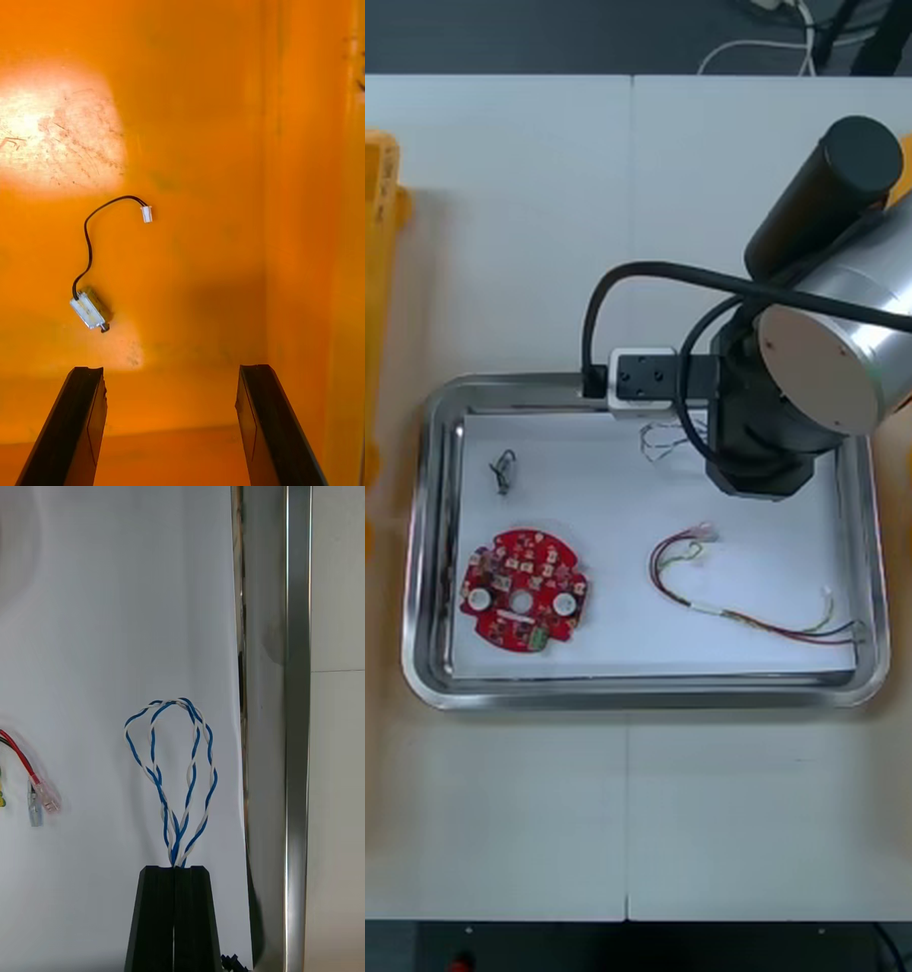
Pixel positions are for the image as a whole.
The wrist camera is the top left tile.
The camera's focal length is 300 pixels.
The depth of the spot at pixel column 45, row 453 is 7.0 centimetres.
The depth of the spot at pixel column 266, row 179 is 15.7 centimetres.
The depth of the spot at pixel column 296, row 222 is 13.2 centimetres.
The depth of the spot at pixel column 114, row 393 is 19.4 centimetres.
